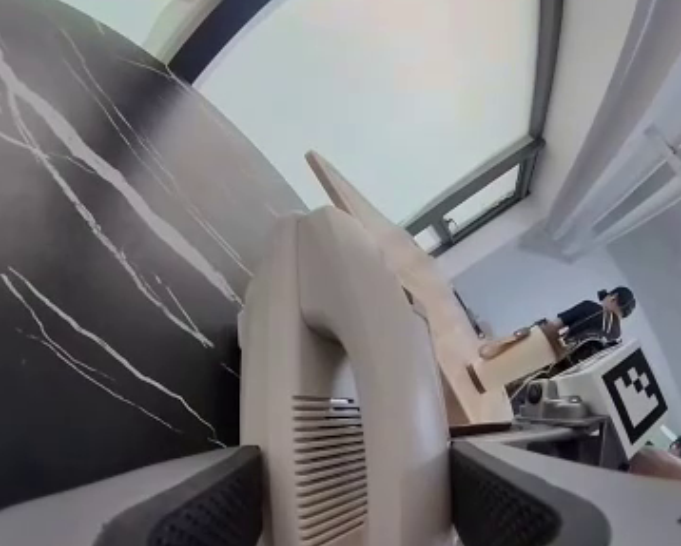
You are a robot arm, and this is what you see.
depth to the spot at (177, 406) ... 10 cm
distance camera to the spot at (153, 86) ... 25 cm
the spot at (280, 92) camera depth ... 79 cm
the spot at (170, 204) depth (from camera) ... 18 cm
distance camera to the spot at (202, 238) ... 18 cm
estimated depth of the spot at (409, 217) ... 187 cm
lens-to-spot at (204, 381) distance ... 12 cm
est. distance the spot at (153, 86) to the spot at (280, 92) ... 64 cm
